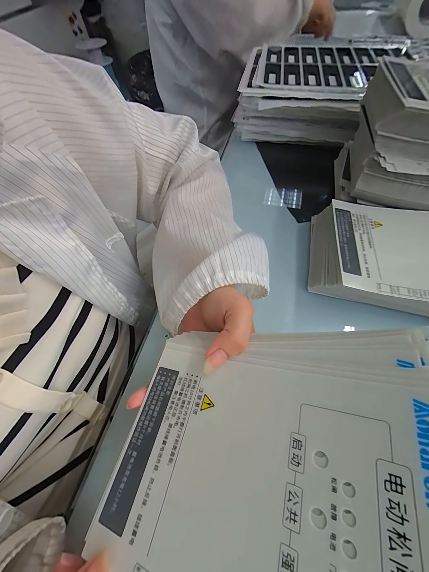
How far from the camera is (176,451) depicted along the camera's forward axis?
0.503ft

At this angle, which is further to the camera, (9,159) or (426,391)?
(9,159)

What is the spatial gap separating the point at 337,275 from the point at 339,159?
272 mm

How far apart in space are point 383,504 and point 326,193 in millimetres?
494

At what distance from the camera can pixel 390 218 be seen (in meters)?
0.277

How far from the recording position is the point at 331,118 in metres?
0.379

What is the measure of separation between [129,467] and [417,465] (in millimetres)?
164

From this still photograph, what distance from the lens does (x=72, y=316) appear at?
225 mm

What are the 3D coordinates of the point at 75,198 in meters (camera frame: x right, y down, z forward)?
(-0.129, -0.081, 0.212)

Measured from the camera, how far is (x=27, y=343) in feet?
0.643

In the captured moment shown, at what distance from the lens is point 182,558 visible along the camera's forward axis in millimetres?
123

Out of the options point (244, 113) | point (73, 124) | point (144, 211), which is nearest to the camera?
point (73, 124)

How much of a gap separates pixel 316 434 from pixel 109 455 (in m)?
0.255

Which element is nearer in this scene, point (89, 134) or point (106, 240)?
point (89, 134)

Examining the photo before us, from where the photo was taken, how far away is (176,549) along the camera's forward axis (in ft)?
0.412

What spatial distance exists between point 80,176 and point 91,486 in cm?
31.9

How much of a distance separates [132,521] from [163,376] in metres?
0.085

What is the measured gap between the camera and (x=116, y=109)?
21.1 centimetres

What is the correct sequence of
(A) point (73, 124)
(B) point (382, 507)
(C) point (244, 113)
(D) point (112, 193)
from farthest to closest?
1. (C) point (244, 113)
2. (D) point (112, 193)
3. (A) point (73, 124)
4. (B) point (382, 507)

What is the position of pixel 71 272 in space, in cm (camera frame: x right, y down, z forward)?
(-12.8, -1.2, 20.5)

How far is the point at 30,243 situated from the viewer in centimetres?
17.4

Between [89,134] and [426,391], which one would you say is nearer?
[426,391]

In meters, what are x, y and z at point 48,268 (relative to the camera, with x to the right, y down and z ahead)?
(-0.136, -0.014, 0.187)
